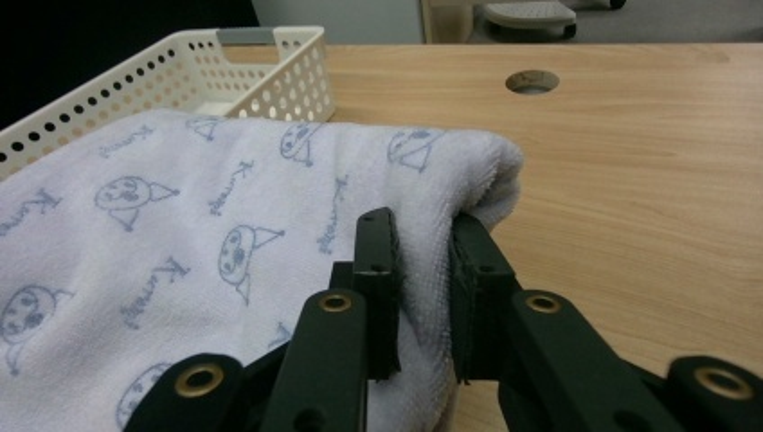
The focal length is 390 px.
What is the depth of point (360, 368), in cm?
5.4
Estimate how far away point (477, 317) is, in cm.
7.5
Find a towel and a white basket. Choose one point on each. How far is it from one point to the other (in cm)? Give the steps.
Towel: at (179, 220), depth ≈ 13.6 cm
White basket: at (180, 76), depth ≈ 44.6 cm
Difference in the image plane ≈ 22.6 cm
Depth difference = 44.6 - 13.6 = 31.0 cm
Straight-line distance = √(difference in the image plane² + depth difference²) = √(22.6² + 31.0²) = 38.4 cm
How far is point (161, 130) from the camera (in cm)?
17.4
